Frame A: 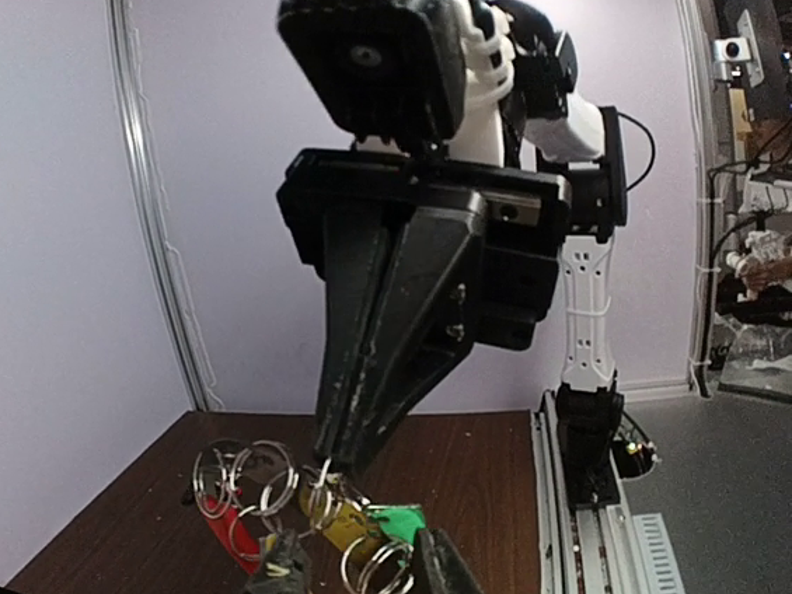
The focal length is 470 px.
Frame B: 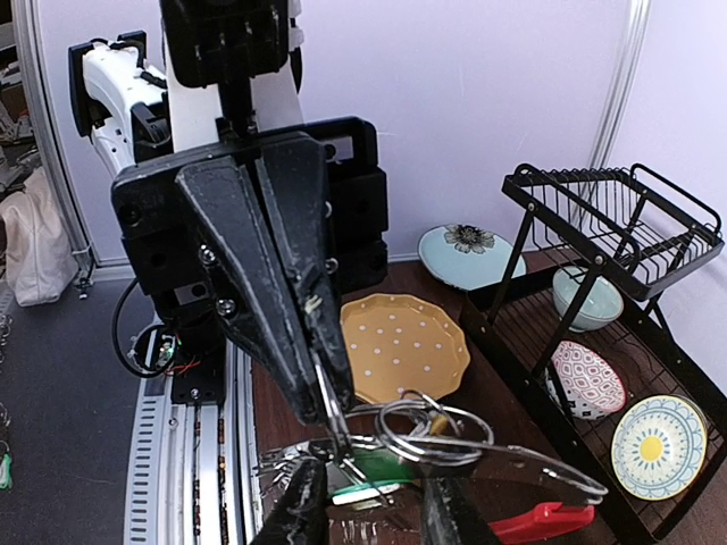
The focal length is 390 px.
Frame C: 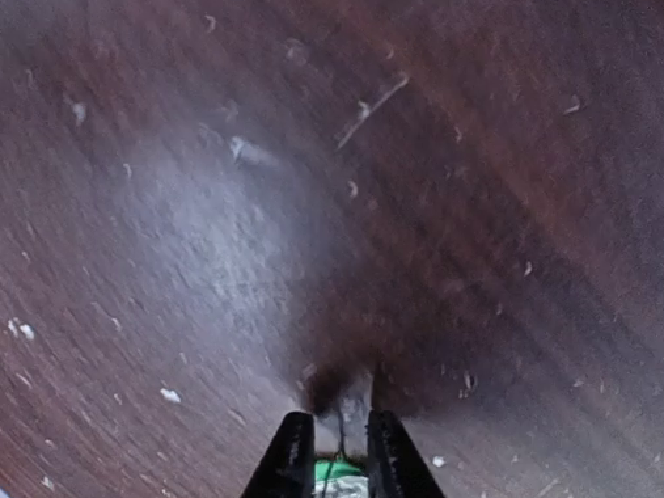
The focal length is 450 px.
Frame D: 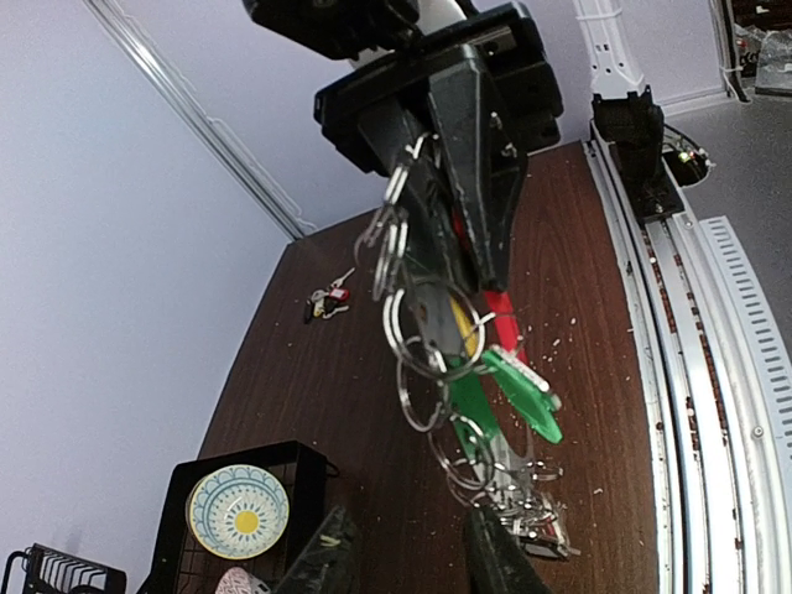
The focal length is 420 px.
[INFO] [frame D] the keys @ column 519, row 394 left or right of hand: right
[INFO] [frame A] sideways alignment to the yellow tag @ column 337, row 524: left 0.3 inches
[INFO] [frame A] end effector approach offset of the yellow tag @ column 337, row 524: 1.0 inches
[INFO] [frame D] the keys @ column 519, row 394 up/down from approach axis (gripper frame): up 1.0 inches
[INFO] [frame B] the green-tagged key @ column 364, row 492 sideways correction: left 0.1 inches
